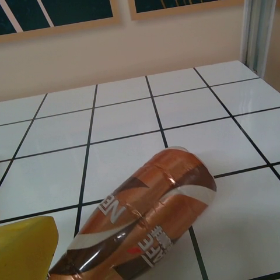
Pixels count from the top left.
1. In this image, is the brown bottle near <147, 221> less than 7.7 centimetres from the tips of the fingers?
yes
